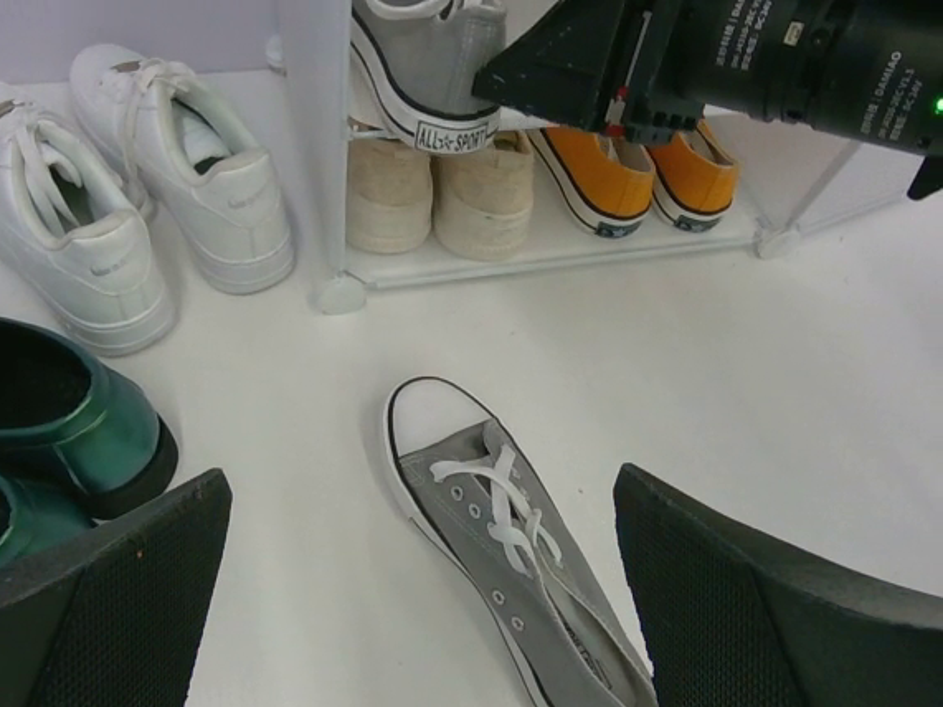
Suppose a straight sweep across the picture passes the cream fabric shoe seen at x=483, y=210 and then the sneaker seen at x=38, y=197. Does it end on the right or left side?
left
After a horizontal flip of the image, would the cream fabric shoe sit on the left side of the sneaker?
yes
